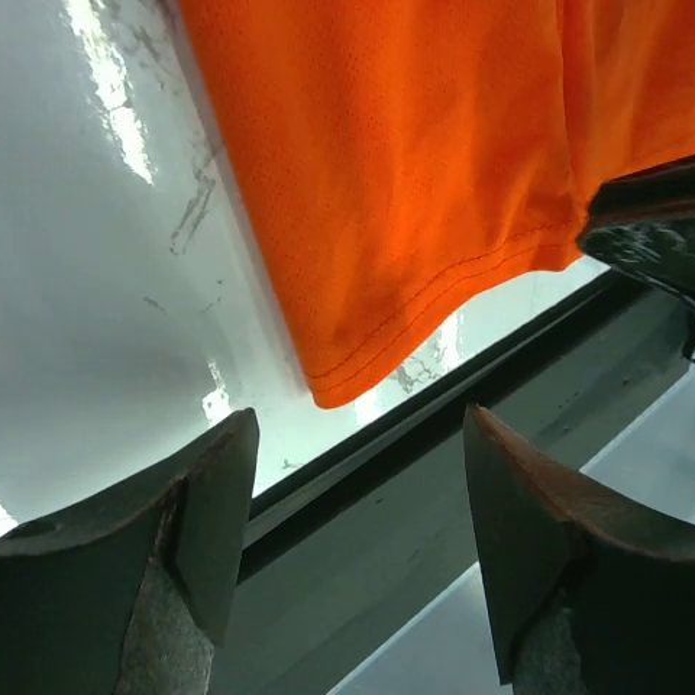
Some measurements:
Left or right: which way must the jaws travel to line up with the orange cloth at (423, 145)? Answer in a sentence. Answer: To line up with the orange cloth at (423, 145), the gripper must shift right.
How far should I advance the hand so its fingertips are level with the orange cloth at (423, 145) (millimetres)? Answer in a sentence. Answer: In the pointing direction, the distance still to close between the jaws and the orange cloth at (423, 145) is 61mm.
